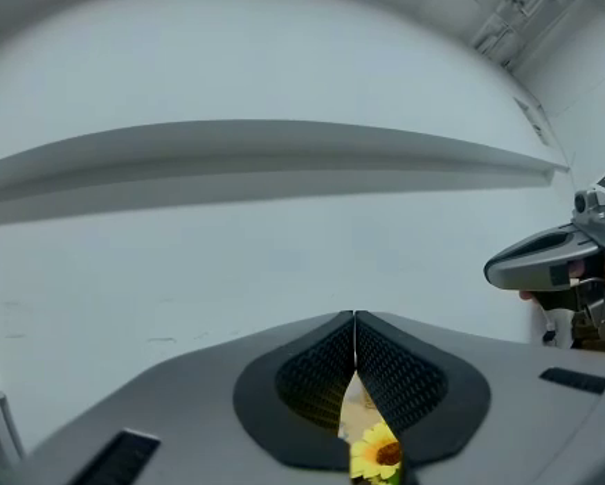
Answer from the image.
Q: What's the range from the camera to the spot at pixel x=326, y=250 (mm)?
A: Somewhere near 581 mm.
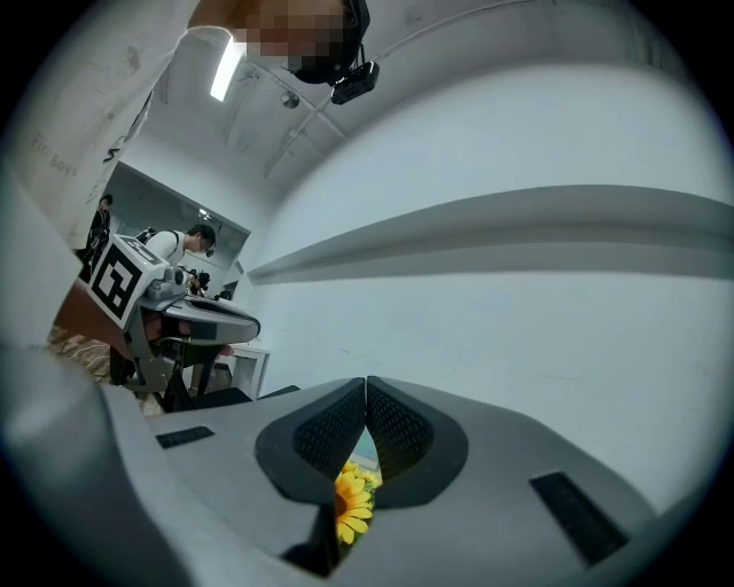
Q: What's the range from the camera to the spot at pixel x=249, y=231 (mm)?
A: Somewhere near 2427 mm.
